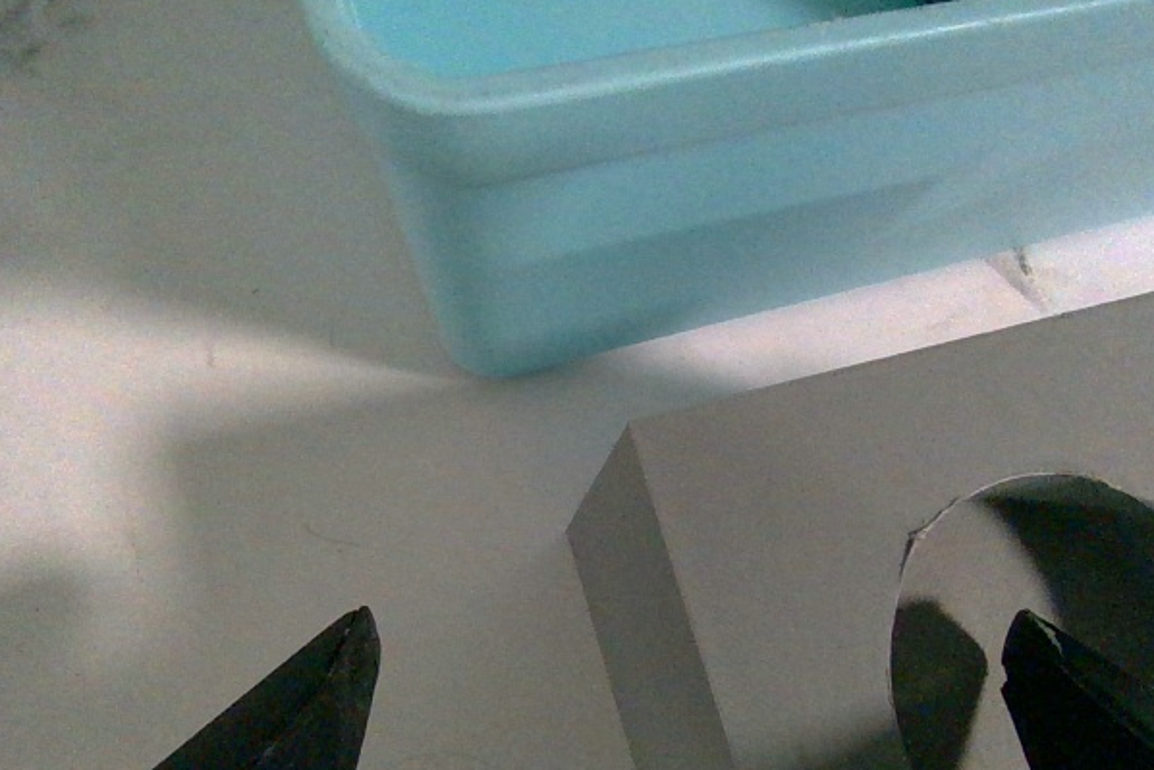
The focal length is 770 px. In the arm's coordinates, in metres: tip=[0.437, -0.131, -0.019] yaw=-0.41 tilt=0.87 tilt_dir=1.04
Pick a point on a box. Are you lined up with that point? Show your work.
Box: at (813, 552)
Spot straight below the gripper: (672, 619)
Error right in the image: about 0.013 m
Error up in the image: about 0.006 m
Image right, in the arm's axes = (cos(yaw), sin(yaw)) = (cos(-0.41), sin(-0.41)) = (0.917, -0.399)
Image up, in the arm's axes = (-sin(yaw), cos(yaw)) = (0.399, 0.917)
Move = error right * image right + error up * image up = 0.013 * (0.917, -0.399) + 0.006 * (0.399, 0.917) = (0.014, 0.000) m
New position = tip + move = (0.437, -0.131) + (0.014, 0.000) = (0.451, -0.131) m
Length of the move = sqrt(0.014^2 + 0.000^2) = 0.014 m
Lined up (within 0.02 m)? 0.014 < 0.02, so yes
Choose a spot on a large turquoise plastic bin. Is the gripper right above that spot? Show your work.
Large turquoise plastic bin: at (626, 161)
Spot straight below the gripper: (672, 619)
Error right in the image: about -0.011 m
Error up in the image: about 0.049 m
Image right, in the arm's axes = (cos(yaw), sin(yaw)) = (cos(-0.41), sin(-0.41)) = (0.917, -0.399)
Image up, in the arm's axes = (-sin(yaw), cos(yaw)) = (0.399, 0.917)
Move = error right * image right + error up * image up = -0.011 * (0.917, -0.399) + 0.049 * (0.399, 0.917) = (0.009, 0.049) m
New position = tip + move = (0.437, -0.131) + (0.009, 0.049) = (0.446, -0.082) m
Length of the move = sqrt(0.009^2 + 0.049^2) = 0.050 m
Lined up (within 0.02 m)? 0.050 >= 0.02, so no
